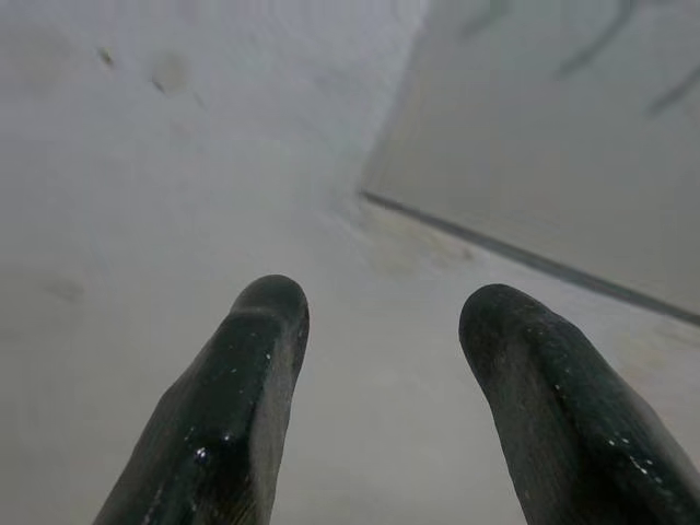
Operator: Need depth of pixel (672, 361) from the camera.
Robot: 310 mm
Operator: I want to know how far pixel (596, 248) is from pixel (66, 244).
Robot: 362 mm
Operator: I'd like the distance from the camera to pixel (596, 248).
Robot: 276 mm
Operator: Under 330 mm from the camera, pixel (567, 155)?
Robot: Yes
